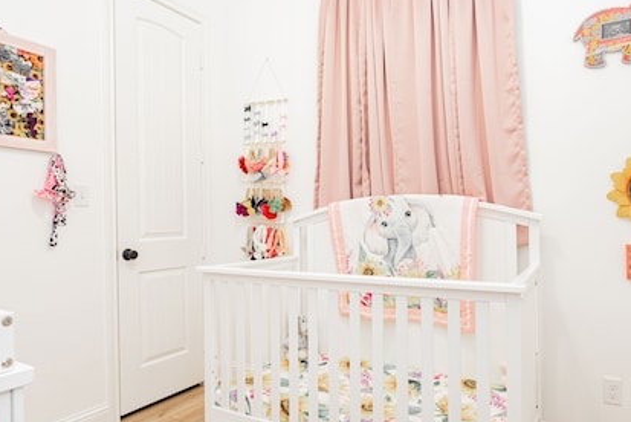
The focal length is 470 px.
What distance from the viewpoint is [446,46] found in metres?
2.07

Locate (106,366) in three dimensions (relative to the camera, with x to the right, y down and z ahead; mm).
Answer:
(-997, 746, 2322)

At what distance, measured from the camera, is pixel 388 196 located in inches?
83.9

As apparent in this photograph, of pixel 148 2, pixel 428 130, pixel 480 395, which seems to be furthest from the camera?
pixel 148 2

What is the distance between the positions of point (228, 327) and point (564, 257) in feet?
4.59

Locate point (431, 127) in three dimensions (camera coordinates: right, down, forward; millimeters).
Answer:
(527, -374, 2093)

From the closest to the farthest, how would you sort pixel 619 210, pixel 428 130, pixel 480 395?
pixel 480 395 → pixel 619 210 → pixel 428 130

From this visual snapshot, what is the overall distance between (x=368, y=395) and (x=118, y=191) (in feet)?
5.12

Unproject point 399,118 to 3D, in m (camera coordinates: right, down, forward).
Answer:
(0.40, -0.43, 2.19)

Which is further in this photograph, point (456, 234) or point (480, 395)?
point (456, 234)

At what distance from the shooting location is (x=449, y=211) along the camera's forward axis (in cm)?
197

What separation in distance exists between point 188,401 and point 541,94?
2349 millimetres

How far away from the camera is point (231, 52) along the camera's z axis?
9.52ft

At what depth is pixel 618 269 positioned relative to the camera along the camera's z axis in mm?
1770

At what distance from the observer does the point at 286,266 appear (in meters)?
2.35

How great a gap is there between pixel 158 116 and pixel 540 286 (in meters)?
2.09

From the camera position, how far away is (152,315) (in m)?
2.56

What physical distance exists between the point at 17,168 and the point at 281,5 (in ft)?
5.14

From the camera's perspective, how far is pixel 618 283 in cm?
177

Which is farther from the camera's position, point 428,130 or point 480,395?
point 428,130

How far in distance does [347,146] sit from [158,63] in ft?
3.77

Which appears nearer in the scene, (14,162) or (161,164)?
(14,162)

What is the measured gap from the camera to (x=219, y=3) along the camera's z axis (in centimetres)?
295
